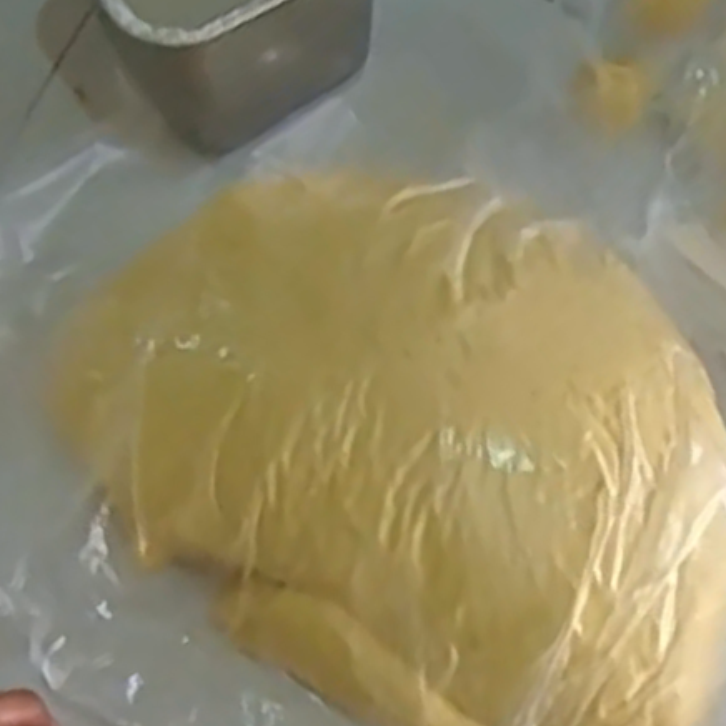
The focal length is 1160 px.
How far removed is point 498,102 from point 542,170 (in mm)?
42

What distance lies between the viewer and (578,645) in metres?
0.357

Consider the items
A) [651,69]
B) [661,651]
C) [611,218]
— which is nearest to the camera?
[661,651]

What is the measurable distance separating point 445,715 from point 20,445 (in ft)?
0.553

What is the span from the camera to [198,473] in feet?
1.283

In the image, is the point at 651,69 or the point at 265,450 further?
the point at 651,69

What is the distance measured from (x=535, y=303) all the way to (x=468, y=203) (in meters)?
0.053

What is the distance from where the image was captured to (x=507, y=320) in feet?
1.294

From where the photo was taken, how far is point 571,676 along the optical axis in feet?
1.171

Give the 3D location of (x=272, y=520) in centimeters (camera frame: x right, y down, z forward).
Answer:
(-3.0, 5.2, 38.0)

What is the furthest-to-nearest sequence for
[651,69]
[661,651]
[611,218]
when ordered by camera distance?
1. [651,69]
2. [611,218]
3. [661,651]

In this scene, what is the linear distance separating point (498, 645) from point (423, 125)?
0.215 meters

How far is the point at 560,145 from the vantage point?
46.9 cm

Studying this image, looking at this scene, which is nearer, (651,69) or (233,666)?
(233,666)

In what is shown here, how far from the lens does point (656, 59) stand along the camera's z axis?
0.493m

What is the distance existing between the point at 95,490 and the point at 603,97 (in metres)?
0.261

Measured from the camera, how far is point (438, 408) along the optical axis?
37.5cm

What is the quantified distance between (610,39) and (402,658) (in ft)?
0.932

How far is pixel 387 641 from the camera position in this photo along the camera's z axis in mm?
375

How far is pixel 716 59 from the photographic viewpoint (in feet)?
1.583

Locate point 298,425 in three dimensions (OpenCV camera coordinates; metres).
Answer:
(-0.021, 0.021, 0.384)

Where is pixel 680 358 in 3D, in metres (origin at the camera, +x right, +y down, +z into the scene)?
(0.113, -0.001, 0.409)

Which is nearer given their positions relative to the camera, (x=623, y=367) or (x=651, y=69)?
(x=623, y=367)
